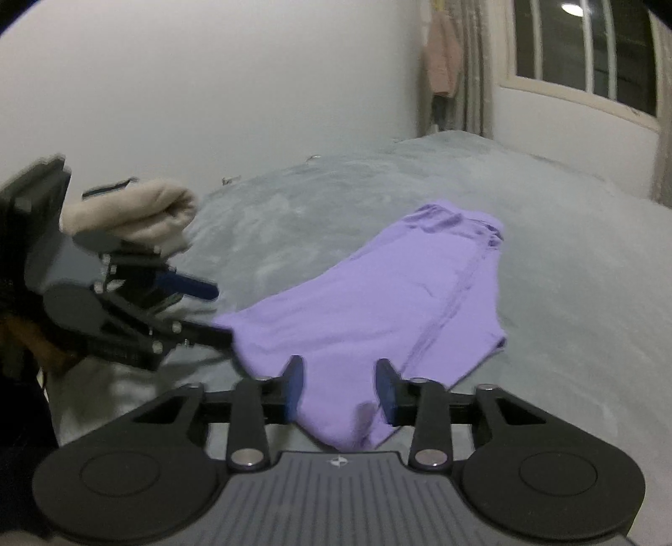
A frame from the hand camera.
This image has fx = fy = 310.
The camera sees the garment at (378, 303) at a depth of 0.278 m.
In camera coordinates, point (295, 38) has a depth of 1.207 m.
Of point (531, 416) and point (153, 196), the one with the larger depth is point (153, 196).
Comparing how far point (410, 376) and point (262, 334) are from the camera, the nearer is point (410, 376).
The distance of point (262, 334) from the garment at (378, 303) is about 0.105 m.
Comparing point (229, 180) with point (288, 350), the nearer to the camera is point (288, 350).
